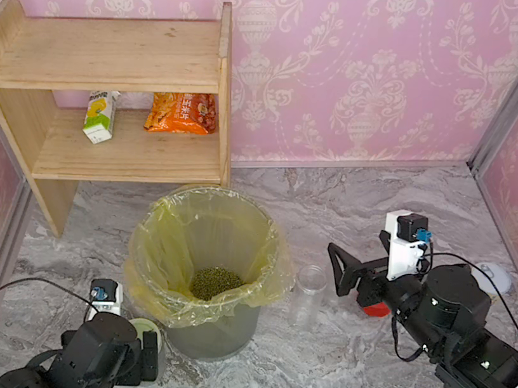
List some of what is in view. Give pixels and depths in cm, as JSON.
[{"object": "green white carton box", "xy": [98, 125], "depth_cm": 94.2}, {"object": "wooden two-tier shelf", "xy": [47, 143], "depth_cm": 97.9}]
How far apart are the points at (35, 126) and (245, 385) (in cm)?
64.3
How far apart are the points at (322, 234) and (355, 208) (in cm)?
12.1
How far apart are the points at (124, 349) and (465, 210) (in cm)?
92.8
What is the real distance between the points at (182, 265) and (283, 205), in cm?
35.8
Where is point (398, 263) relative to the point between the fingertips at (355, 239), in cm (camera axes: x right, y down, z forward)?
2.9, 2.5, -10.4
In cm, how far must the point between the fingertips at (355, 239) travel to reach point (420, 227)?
14.2
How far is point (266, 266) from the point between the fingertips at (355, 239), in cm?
14.7
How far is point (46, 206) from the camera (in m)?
1.001
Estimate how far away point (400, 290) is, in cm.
63.6
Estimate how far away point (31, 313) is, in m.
0.967
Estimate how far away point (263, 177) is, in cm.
121.0
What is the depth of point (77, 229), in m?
1.103
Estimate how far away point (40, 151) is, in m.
0.960
